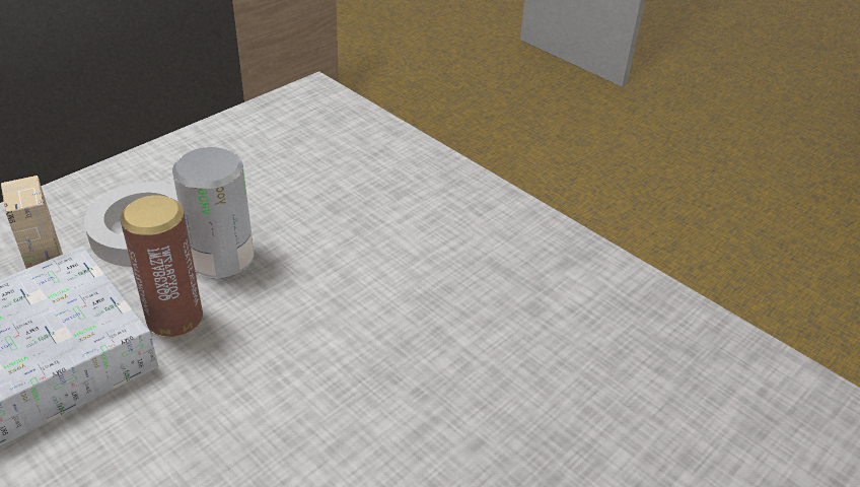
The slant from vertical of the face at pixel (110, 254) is 0°.
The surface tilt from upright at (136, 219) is 89°.
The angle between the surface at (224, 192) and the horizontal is 90°.
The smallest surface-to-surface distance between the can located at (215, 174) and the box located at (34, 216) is 11.7 cm.
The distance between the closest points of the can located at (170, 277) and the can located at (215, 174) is 3.4 cm.
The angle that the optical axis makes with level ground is 40°.
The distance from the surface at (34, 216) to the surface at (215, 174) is 17.0 cm.
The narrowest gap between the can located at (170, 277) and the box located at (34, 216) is 9.5 cm.
